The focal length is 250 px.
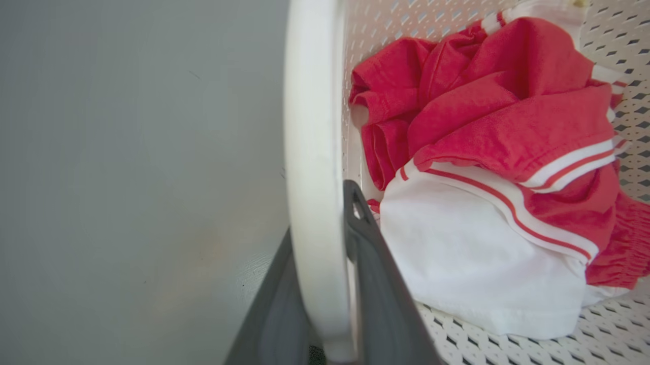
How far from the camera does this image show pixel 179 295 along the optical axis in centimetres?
24.6

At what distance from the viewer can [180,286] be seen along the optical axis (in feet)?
0.808

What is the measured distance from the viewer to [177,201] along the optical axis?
0.247 metres
